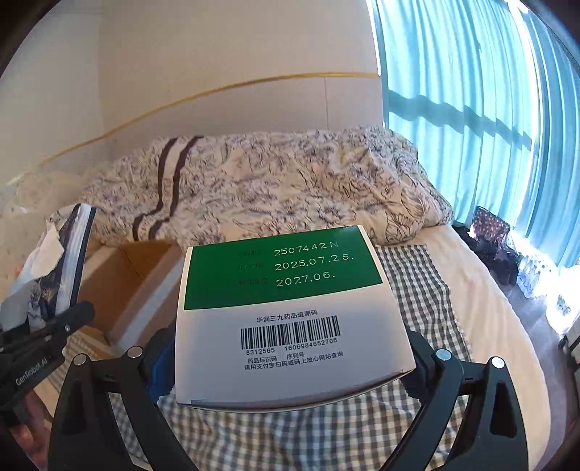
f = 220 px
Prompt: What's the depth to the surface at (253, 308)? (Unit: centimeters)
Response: 8.7 centimeters

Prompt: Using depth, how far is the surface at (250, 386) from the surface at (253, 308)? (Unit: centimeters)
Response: 3.2 centimeters

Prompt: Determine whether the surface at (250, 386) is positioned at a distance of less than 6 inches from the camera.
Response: yes

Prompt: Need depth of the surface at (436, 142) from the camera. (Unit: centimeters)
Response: 114.4 centimeters

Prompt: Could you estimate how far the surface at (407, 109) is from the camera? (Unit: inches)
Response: 42.3 inches

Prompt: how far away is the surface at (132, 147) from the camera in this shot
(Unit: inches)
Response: 50.3 inches

